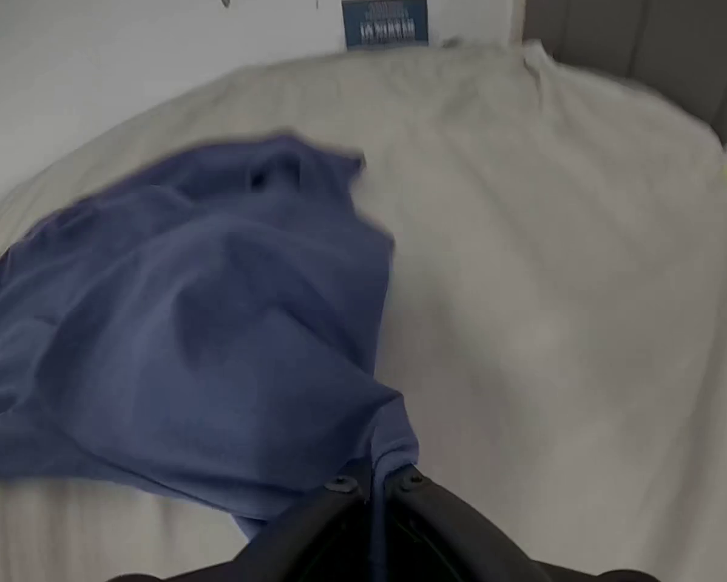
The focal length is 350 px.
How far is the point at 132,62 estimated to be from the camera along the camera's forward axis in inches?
20.05

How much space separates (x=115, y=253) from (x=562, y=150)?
0.378 meters

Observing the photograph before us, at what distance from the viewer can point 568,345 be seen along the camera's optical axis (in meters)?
0.148

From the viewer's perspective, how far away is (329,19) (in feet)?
1.823

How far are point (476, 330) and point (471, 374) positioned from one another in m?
0.024

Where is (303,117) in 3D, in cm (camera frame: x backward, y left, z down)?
(-34.9, 6.8, -19.1)

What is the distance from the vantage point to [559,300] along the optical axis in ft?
0.540

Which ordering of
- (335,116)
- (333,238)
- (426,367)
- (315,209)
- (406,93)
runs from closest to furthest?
(426,367) < (333,238) < (315,209) < (335,116) < (406,93)

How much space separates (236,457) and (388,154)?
0.242 metres

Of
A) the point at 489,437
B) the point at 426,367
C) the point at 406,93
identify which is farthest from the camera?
the point at 406,93

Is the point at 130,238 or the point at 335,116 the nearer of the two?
the point at 130,238

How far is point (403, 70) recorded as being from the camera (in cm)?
44.1

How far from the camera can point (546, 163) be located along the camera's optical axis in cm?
24.3

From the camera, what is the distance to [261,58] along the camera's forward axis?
23.25 inches

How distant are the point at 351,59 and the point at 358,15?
15.1 cm

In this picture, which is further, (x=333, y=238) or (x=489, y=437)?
(x=333, y=238)

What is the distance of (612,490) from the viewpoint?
0.102 m

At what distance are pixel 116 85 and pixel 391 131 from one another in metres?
0.670

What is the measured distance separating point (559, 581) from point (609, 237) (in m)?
0.210

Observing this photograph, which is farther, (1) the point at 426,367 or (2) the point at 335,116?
(2) the point at 335,116

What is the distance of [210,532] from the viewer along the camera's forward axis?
0.387 feet

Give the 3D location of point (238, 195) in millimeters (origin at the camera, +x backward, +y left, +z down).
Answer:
(-240, 93, -71)

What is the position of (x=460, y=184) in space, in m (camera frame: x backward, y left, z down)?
(-0.235, -0.069, -0.077)
